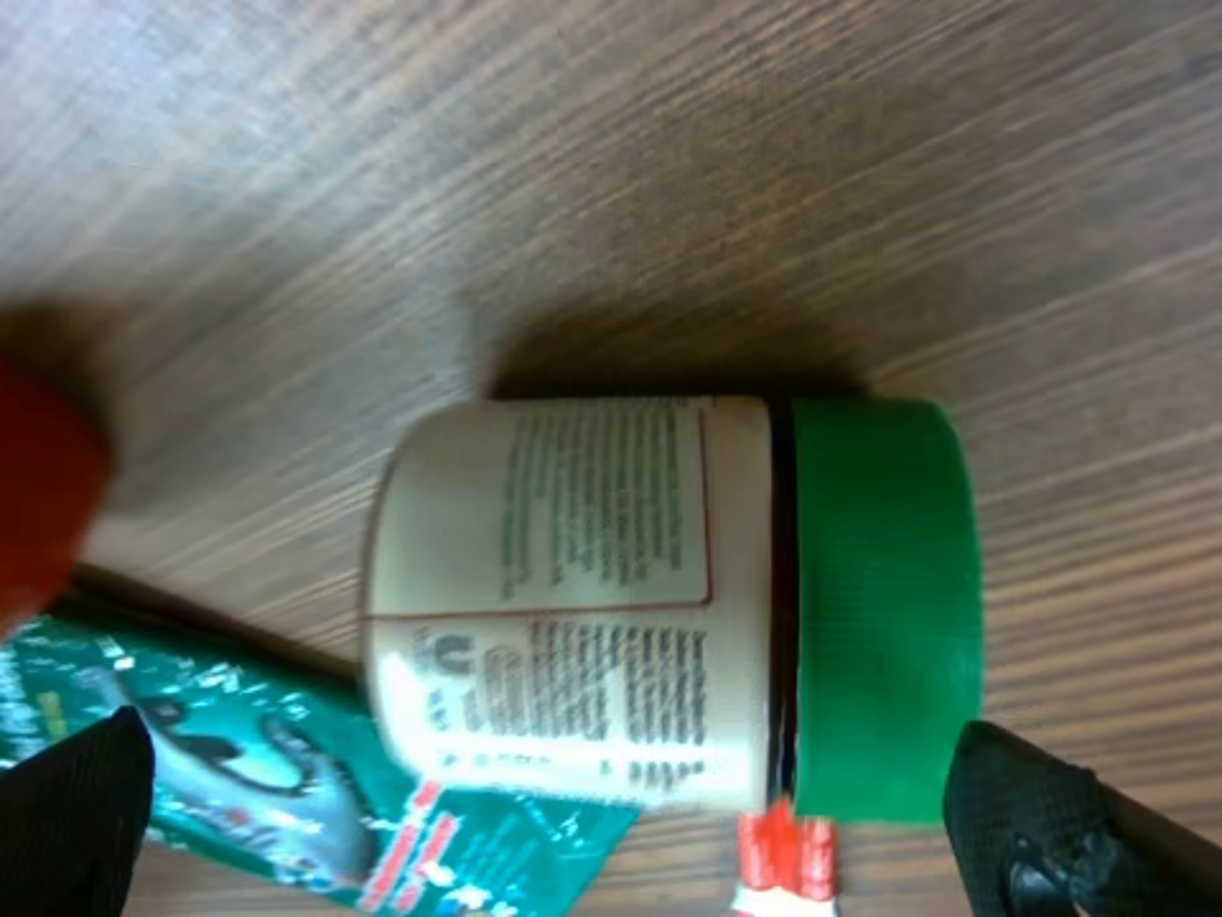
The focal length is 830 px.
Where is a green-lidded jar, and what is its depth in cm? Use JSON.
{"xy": [673, 576], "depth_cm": 11.7}
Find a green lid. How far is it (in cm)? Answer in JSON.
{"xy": [889, 689], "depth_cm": 11.4}
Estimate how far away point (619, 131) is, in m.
0.128
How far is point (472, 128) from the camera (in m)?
0.132
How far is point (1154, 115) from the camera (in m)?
0.113
